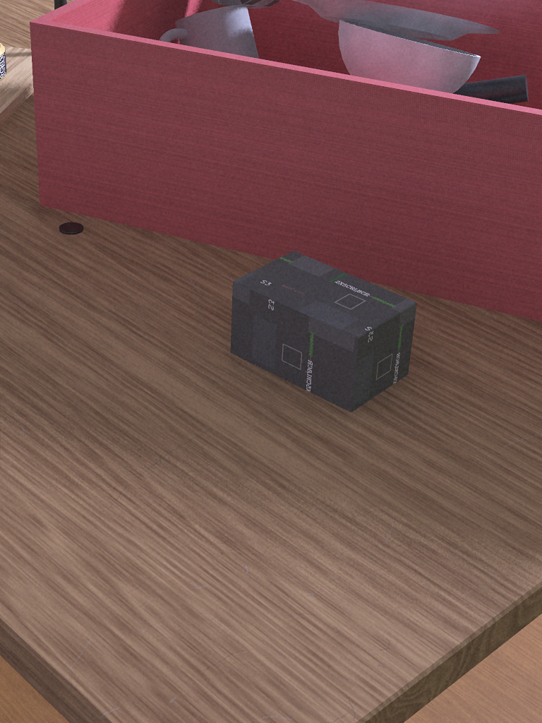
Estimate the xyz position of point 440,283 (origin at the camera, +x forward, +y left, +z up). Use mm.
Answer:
(1025, -140, 64)

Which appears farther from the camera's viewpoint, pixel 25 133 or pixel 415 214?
pixel 25 133

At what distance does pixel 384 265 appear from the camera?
1038 mm

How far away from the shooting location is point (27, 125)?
131.1 centimetres

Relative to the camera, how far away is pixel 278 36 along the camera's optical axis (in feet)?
4.592

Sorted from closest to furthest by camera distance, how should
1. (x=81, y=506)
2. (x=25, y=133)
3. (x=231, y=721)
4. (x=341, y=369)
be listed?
(x=231, y=721)
(x=81, y=506)
(x=341, y=369)
(x=25, y=133)

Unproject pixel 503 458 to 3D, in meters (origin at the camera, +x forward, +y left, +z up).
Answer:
(0.845, -0.157, -0.066)

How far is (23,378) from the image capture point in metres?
0.901

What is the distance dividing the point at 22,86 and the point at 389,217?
54.9cm

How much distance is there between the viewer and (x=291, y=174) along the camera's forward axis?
1031 mm

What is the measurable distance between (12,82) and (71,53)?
0.351 meters

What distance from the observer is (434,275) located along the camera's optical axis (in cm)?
102.4

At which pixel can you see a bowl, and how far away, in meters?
(403, 58), 1.095 meters

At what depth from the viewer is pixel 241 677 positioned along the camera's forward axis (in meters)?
0.665

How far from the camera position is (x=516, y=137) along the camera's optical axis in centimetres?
94.1

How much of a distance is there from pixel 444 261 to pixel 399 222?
4.8 centimetres

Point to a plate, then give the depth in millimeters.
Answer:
(397,19), 1128 millimeters

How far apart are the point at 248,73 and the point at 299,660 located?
51.1 centimetres
